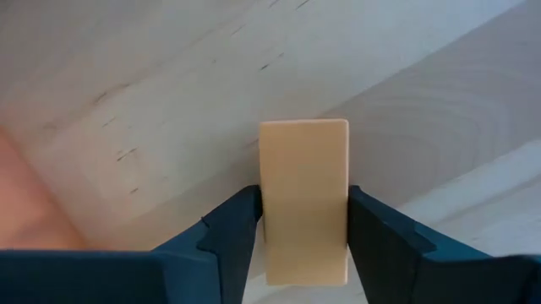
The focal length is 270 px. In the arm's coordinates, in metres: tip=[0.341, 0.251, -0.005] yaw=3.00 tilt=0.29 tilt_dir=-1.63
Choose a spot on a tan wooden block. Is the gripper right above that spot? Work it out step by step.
Tan wooden block: at (302, 169)
Spot straight below the gripper: (298, 202)
Gap right in the image: about 0.001 m
Gap up in the image: about 0.015 m
Image right, in the arm's axes = (cos(yaw), sin(yaw)) = (cos(3.00), sin(3.00)) = (-0.990, 0.141)
Image up, in the arm's axes = (-sin(yaw), cos(yaw)) = (-0.141, -0.990)
Move = gap right * image right + gap up * image up = 0.001 * (-0.990, 0.141) + 0.015 * (-0.141, -0.990) = (-0.003, -0.015) m
Target = tip + move = (0.341, 0.251) + (-0.003, -0.015) = (0.338, 0.236) m
Distance to move = sqrt((-0.003)^2 + (-0.015)^2) = 0.015 m
Lined up (within 0.02 m)? 0.015 < 0.02, so yes
